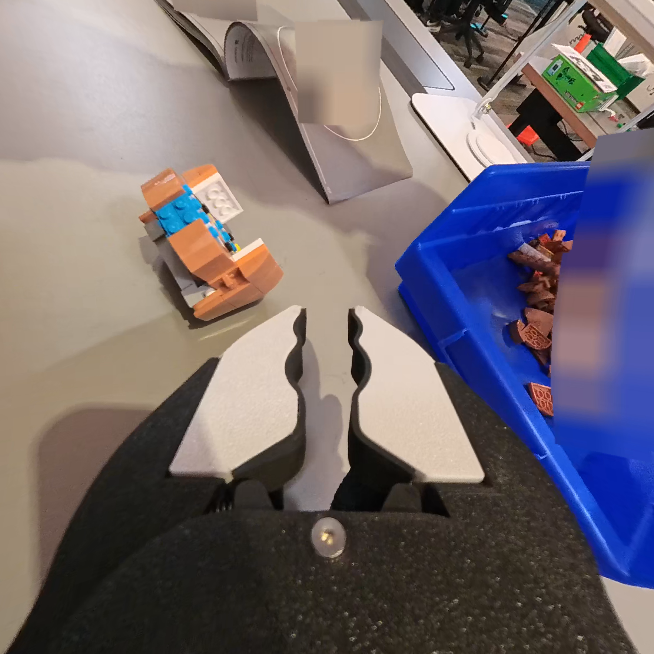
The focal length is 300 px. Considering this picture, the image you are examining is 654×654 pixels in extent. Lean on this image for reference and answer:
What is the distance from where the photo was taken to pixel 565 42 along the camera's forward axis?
9.496ft

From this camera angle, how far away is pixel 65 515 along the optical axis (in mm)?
118

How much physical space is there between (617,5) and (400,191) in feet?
0.919

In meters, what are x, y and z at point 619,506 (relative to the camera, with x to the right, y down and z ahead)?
(0.175, 0.108, 0.178)

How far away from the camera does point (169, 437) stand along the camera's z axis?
0.229 ft

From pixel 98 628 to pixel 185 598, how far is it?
0.011m

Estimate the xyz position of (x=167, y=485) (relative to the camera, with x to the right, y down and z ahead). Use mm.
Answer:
(-32, 32, 60)

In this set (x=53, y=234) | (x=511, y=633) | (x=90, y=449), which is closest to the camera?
(x=511, y=633)

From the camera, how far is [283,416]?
0.076 meters

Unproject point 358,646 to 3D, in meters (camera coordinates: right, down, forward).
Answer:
(0.004, 0.042, 0.039)

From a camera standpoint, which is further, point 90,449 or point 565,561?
point 90,449

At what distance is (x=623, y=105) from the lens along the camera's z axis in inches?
58.98

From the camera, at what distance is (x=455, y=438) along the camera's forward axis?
7.2 cm

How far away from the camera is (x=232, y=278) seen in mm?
143

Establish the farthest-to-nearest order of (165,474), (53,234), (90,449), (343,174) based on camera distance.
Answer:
1. (343,174)
2. (53,234)
3. (90,449)
4. (165,474)

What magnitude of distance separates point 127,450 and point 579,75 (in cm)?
178.0

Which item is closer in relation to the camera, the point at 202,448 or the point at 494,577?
the point at 494,577

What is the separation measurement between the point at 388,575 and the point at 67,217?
8.53 inches

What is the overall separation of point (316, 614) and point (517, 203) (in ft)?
0.792

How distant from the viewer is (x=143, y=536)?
0.173 feet

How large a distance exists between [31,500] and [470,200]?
246 mm

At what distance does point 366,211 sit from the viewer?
262mm
